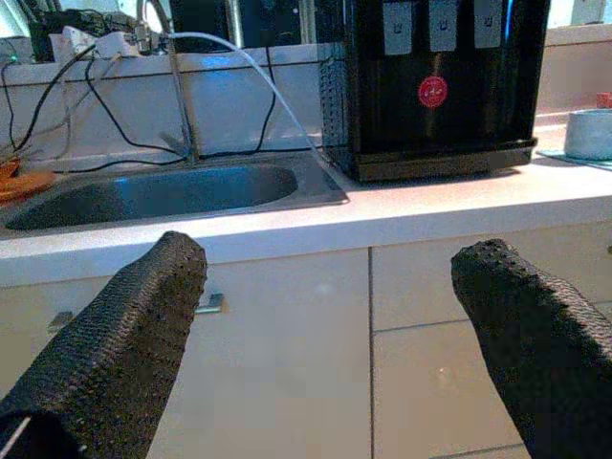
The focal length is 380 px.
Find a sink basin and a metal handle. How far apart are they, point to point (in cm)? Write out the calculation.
Sink basin: pixel (220, 195), depth ~ 81.9 cm
Metal handle: pixel (213, 306), depth ~ 44.9 cm
Difference across the image ~ 17.3 cm
Depth difference = 81.9 - 44.9 = 37.0 cm
Distance = sqrt(difference across the image**2 + depth difference**2) = sqrt(17.3**2 + 37.0**2) = 40.8 cm
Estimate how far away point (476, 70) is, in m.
0.56
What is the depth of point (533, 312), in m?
0.07
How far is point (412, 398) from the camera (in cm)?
56.4
